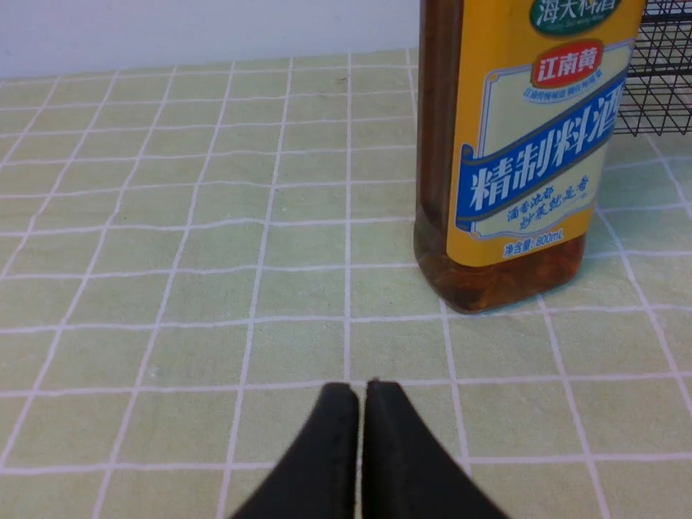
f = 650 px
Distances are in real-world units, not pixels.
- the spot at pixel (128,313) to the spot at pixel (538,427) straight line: 0.203 metres
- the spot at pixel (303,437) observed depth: 0.092 metres
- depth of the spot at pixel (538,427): 0.270 metres
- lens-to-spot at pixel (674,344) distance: 0.301 metres
